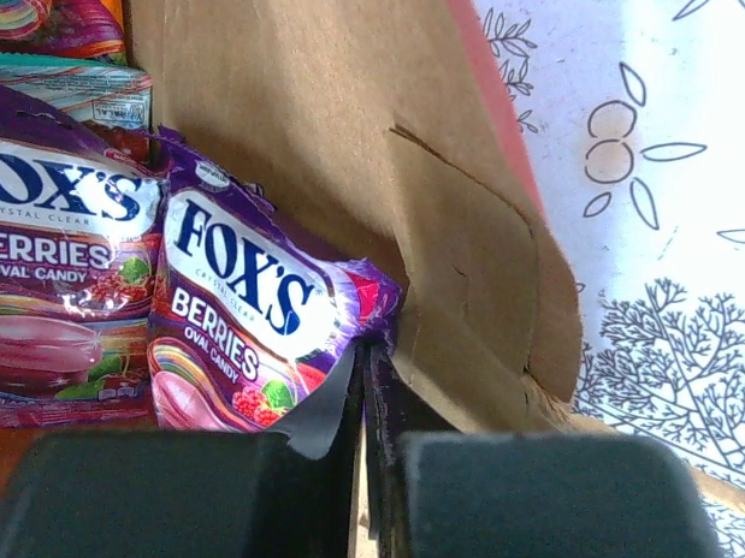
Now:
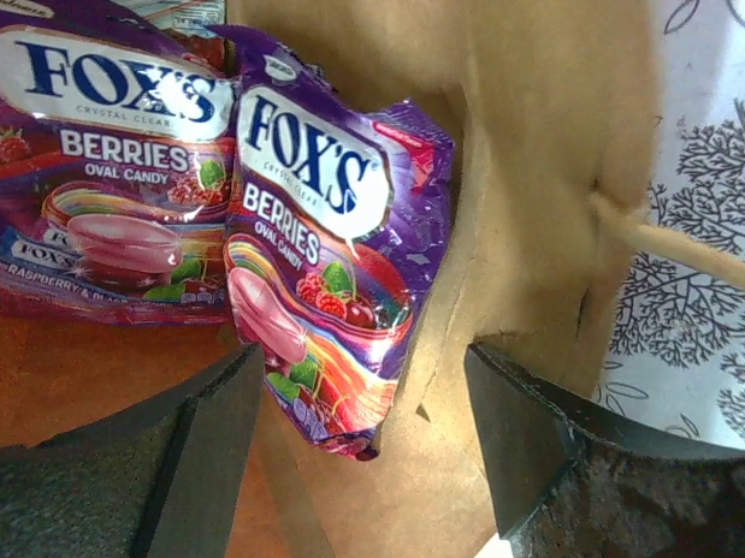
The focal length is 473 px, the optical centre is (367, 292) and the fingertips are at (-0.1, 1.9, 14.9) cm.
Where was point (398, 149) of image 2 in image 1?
[343, 278]
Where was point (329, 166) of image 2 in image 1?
[269, 285]
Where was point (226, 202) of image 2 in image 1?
[151, 297]
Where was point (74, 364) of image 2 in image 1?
out of view
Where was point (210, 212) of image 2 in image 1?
[132, 308]
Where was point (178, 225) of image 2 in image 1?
[98, 322]
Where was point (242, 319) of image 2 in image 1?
[168, 423]
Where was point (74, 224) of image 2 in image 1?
out of view
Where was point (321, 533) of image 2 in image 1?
out of view
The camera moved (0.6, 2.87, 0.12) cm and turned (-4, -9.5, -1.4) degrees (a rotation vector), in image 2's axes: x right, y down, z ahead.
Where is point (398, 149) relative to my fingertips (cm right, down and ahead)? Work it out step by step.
Match in image 1: (343, 278)
Lens distortion: small
Without the rotation = (343, 278) rotated by (4, 9.5, 1.4) degrees = (423, 245)
Shift in y = 245 − 149 = 96 px
Pixels from centre = 245 − 292 = -47 px
Depth = (focal length × move down − pixels from centre × move ahead) ÷ shift = (473 × 2.87 − (-47) × 0.12) ÷ 96 = (1357.51 − (-5.64)) ÷ 96 = 1363.15 ÷ 96 = 14.2 cm
Right of the camera = (x − centre x) × depth ÷ focal length = (398 − 367) × 14.2 ÷ 473 = 0.9 cm
Down from the camera = (y − centre y) × depth ÷ focal length = (149 − 292) × 14.2 ÷ 473 = -4.3 cm
From the fingertips = (right, down, depth) − fingertips = (0.9, -4.3, 14.2) − (-0.1, 1.9, 14.9) = (1.0, -6.2, -0.7) cm
Between the fingers? no
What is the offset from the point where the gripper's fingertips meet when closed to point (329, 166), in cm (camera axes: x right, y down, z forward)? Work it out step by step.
Match in image 1: (269, 285)
Lens distortion: small
Without the rotation = (269, 285) rotated by (4, 9.5, 1.4) degrees = (349, 251)
Shift in y = 251 − 166 = 85 px
Pixels from centre = 251 − 292 = -41 px
Depth = (focal length × move down − pixels from centre × move ahead) ÷ shift = (473 × 2.87 − (-41) × 0.12) ÷ 85 = (1357.51 − (-4.92)) ÷ 85 = 1362.43 ÷ 85 = 16.0 cm
Right of the camera = (x − centre x) × depth ÷ focal length = (329 − 367) × 16.0 ÷ 473 = -1.3 cm
Down from the camera = (y − centre y) × depth ÷ focal length = (166 − 292) × 16.0 ÷ 473 = -4.3 cm
From the fingertips = (right, down, depth) − fingertips = (-1.3, -4.3, 16.0) − (-0.1, 1.9, 14.9) = (-1.2, -6.2, 1.1) cm
Between the fingers? no
